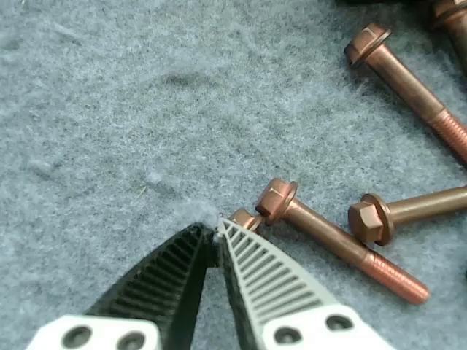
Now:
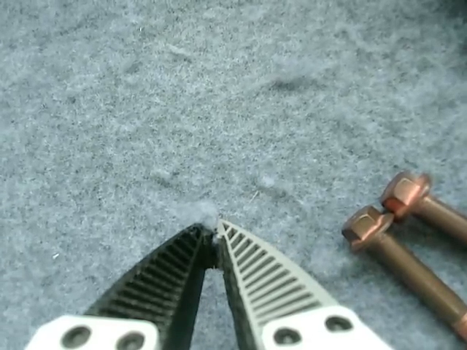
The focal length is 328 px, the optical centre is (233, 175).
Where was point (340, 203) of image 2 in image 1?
[226, 201]
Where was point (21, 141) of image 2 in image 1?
out of view
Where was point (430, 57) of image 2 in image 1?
[312, 66]
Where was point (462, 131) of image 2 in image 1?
[334, 137]
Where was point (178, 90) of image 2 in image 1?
[64, 75]
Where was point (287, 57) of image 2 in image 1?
[182, 52]
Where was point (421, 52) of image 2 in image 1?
[305, 61]
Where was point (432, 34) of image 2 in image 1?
[315, 45]
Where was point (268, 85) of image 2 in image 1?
[162, 78]
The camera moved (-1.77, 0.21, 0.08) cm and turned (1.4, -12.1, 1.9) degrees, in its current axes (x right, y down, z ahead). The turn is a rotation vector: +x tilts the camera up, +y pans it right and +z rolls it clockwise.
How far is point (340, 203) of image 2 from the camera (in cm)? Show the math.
Match in image 1: (226, 201)
Lens distortion: small
Without the rotation = (226, 201) rotated by (-1.4, 12.1, -1.9) degrees = (297, 209)
Shift in x = 297 - 340 = -43 px
Pixels from centre = 297 - 233 = 64 px
Depth = (focal length · move right - pixels from centre · move ahead) / shift = (328 · (-1.77) - 64 · 0.08) / (-43) = (-580.56 - 5.12) / (-43) = -585.68 / (-43) = 13.6 cm
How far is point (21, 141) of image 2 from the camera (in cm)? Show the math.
Match in image 1: out of view, so can't triangulate
Estimated depth ≈ 18.2 cm
